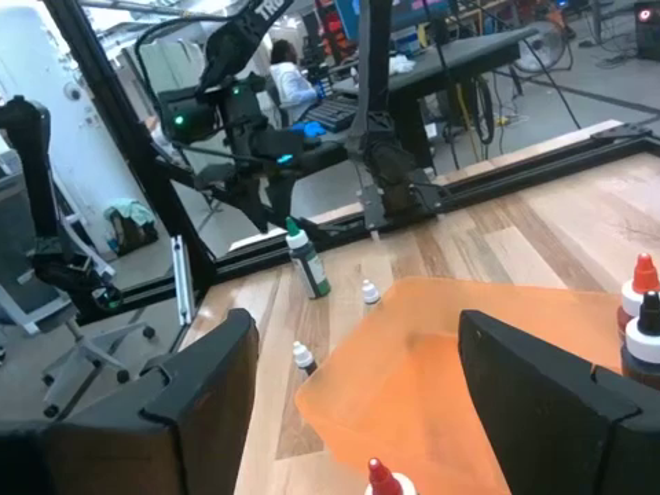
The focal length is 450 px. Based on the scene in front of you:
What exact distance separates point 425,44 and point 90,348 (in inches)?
87.36

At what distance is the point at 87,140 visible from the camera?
385.3 cm

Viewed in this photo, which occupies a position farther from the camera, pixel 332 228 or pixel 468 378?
pixel 332 228

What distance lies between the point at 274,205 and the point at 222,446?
577mm

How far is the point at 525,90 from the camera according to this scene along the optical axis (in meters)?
4.249

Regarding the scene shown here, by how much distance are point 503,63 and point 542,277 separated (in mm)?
954

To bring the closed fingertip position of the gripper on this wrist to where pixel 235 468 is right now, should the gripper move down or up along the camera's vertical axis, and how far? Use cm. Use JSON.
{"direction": "down", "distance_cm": 2.5}

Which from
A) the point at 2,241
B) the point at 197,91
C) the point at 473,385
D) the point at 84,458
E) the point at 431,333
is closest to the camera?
the point at 84,458

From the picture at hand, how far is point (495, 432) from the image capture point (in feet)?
0.293

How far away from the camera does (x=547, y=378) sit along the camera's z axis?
2.84 inches

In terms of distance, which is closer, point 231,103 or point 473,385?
point 473,385

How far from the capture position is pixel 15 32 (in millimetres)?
3489

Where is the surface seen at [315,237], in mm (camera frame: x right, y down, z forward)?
(-25, -17, 750)

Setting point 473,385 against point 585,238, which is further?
point 585,238

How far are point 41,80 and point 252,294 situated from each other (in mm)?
3985

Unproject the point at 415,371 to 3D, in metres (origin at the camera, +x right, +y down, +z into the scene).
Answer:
(0.082, 0.120, 0.432)

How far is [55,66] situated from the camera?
3.700 metres

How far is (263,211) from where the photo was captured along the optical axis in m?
0.606

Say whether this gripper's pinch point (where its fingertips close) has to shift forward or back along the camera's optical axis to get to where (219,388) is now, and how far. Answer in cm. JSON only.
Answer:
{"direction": "back", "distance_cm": 3.4}

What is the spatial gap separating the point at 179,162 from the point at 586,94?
4.007m

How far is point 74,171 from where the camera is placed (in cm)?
378.4

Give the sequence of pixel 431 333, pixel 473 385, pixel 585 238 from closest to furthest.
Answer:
pixel 473 385 → pixel 431 333 → pixel 585 238

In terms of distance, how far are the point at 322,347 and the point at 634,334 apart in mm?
320

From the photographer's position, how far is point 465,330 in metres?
0.103

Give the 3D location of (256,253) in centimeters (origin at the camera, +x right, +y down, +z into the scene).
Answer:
(-13.4, 1.1, 80.8)

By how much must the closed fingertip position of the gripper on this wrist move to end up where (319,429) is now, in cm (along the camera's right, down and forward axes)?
(-1.5, 12.5, 24.1)

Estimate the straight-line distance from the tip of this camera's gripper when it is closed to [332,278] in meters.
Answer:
0.552
